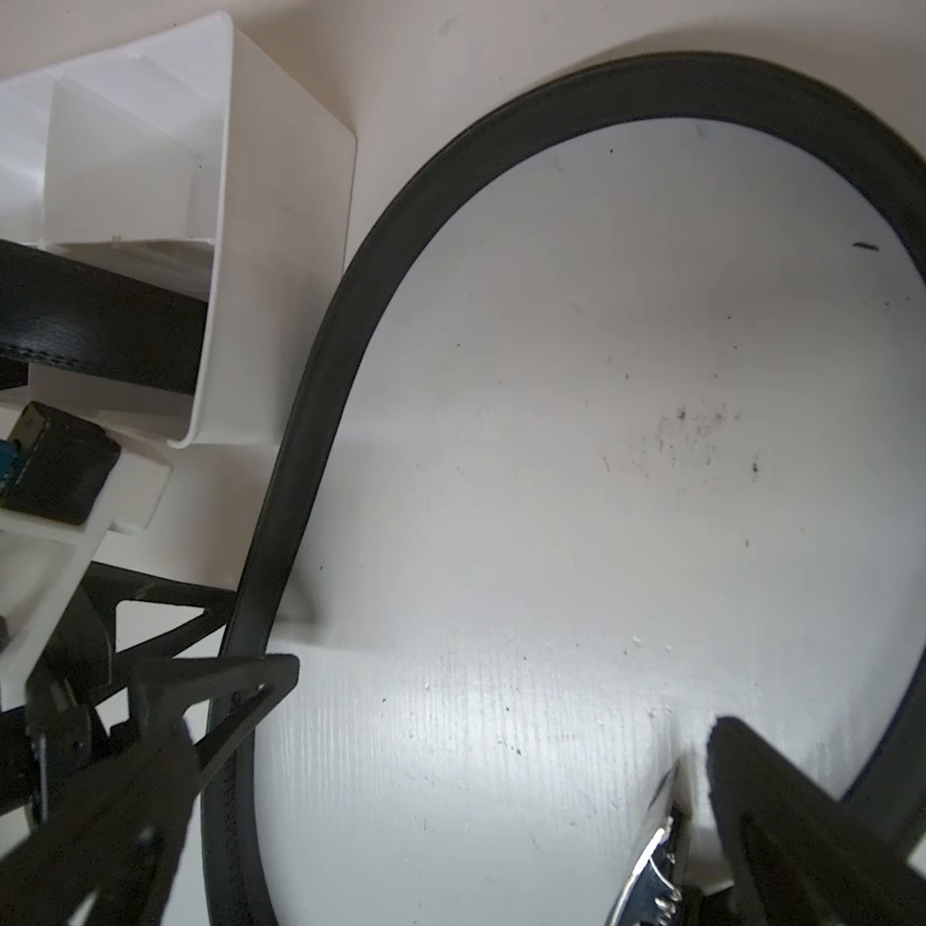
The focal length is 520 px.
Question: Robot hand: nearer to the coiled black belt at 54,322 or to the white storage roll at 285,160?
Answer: coiled black belt

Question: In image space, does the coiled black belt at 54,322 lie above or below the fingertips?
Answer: above

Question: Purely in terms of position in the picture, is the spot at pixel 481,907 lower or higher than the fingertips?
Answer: lower

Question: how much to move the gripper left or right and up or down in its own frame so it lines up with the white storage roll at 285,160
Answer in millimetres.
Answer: 70 to the left and 95 up

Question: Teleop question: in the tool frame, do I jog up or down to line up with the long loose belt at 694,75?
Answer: up

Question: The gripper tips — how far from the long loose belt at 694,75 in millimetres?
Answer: 224

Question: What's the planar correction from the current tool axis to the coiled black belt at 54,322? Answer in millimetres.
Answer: 145 to the left and 44 up

